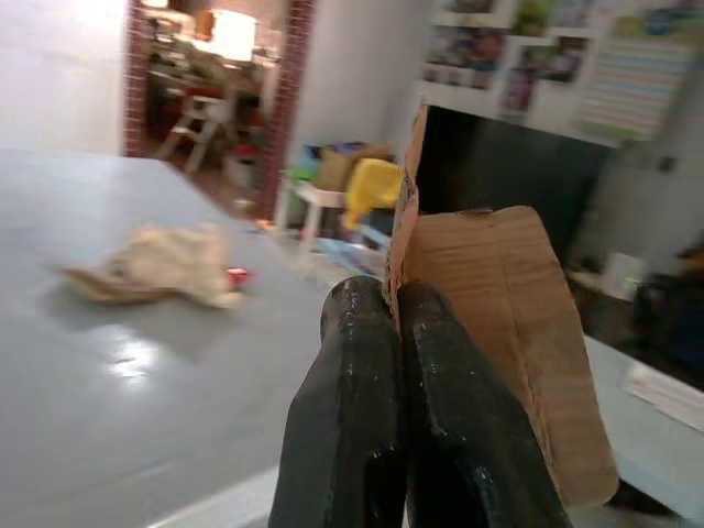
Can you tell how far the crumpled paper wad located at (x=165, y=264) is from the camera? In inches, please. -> around 17.8 in
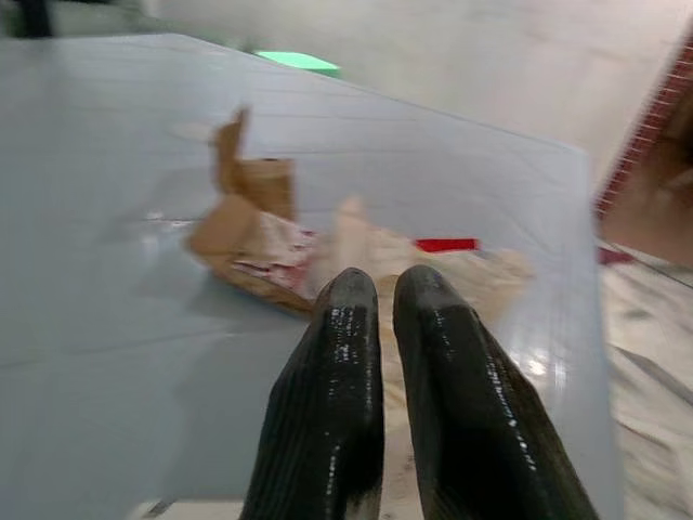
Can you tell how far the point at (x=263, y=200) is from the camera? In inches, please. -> around 12.2 in
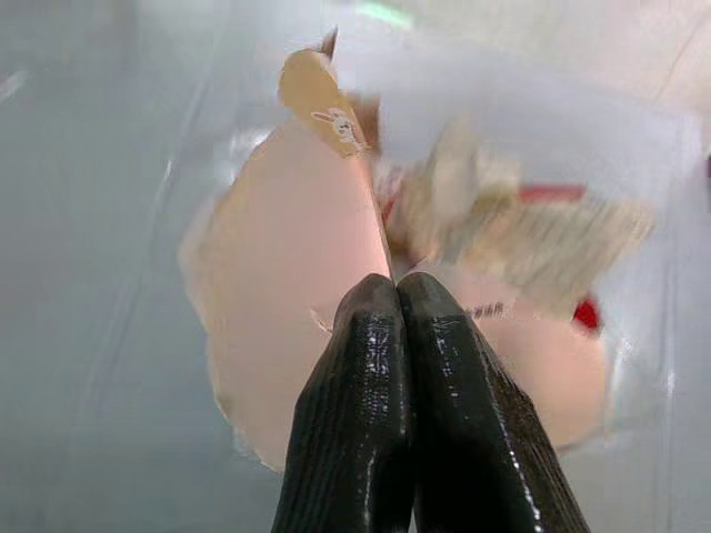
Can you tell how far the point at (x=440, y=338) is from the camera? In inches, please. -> around 2.7 in
